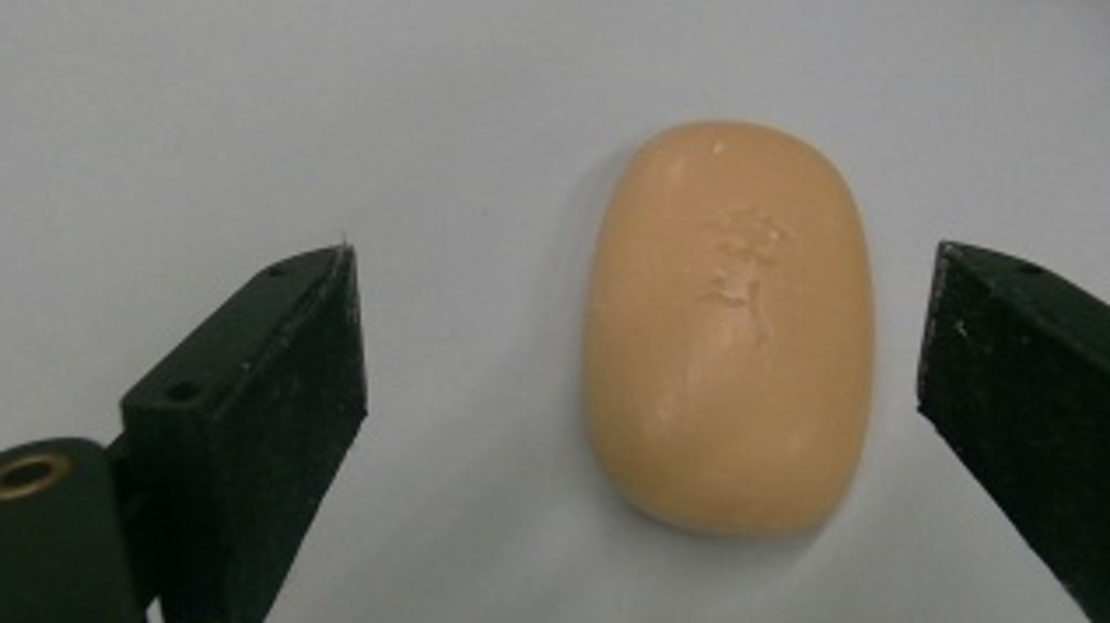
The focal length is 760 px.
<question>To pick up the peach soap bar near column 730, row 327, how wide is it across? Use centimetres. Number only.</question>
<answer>5.7</answer>
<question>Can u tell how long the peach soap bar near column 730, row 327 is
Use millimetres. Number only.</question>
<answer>86</answer>
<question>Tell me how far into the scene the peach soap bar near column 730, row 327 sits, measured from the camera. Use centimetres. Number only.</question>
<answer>14.1</answer>
